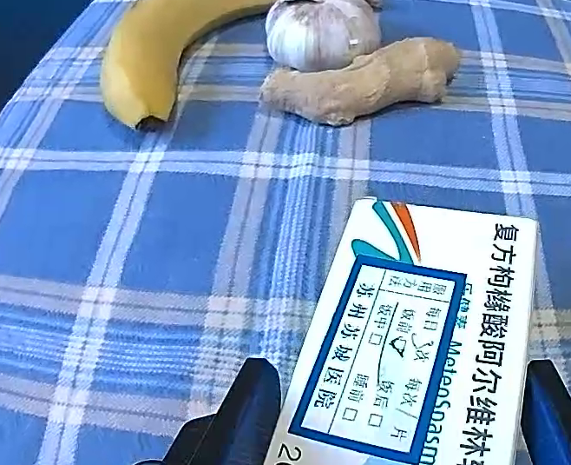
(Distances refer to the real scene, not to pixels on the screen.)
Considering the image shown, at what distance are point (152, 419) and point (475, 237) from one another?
0.108 metres

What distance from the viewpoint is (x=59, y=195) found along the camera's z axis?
0.213m

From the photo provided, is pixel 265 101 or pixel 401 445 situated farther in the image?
pixel 265 101

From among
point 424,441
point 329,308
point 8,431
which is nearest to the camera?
point 424,441

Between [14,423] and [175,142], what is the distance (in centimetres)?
13.1

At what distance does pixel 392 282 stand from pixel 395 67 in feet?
0.433

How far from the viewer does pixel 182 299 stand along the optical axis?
179 mm

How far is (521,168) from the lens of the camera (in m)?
0.208

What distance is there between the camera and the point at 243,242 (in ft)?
0.630

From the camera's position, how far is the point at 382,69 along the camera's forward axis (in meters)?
0.220

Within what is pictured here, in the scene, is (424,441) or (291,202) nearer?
(424,441)

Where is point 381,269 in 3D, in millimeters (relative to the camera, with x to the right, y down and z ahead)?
(22, 9, 124)

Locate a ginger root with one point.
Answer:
[359, 81]

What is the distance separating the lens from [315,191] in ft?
0.671

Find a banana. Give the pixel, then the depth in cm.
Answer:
(164, 29), 24.0 cm

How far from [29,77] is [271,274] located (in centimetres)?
19.4

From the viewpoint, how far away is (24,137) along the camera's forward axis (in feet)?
0.778

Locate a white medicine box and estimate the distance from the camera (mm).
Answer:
(406,384), 105 mm

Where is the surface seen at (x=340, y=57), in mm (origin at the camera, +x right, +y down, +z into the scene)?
(23, -78, 231)

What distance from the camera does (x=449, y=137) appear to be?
220 mm

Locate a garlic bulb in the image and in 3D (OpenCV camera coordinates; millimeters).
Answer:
(321, 27), at (14, -92, 230)
